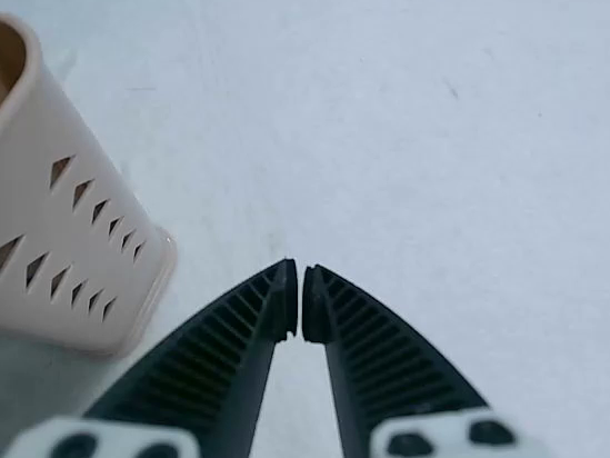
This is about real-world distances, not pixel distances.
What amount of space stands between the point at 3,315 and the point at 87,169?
47 mm

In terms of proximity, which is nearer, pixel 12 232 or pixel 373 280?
pixel 12 232

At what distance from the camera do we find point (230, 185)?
288 mm

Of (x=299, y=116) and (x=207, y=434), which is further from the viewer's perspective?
(x=299, y=116)

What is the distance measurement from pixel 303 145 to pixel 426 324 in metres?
0.124

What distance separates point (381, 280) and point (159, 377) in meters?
0.190

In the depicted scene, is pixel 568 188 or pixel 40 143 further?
pixel 568 188

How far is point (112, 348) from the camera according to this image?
239 millimetres

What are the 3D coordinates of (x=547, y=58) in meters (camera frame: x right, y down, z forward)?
(0.162, -0.114, 0.325)

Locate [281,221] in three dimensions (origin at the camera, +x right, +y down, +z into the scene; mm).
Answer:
(-13, -4, 281)

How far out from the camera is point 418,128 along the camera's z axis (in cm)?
30.4

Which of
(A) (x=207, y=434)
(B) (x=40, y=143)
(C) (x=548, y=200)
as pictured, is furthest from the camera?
(C) (x=548, y=200)

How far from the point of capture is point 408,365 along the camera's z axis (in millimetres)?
96

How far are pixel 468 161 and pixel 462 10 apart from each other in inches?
4.61

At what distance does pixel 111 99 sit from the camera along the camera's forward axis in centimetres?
30.4

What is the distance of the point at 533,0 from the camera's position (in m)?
0.343

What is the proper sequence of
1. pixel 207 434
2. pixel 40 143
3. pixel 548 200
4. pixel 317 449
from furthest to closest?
pixel 548 200 > pixel 317 449 > pixel 40 143 > pixel 207 434

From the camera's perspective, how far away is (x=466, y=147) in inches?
11.85

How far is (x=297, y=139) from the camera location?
0.982 ft

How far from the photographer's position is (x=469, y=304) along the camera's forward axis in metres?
0.268

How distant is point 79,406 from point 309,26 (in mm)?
257

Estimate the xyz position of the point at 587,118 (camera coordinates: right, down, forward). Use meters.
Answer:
(0.180, -0.070, 0.310)

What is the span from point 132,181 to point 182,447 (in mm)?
233
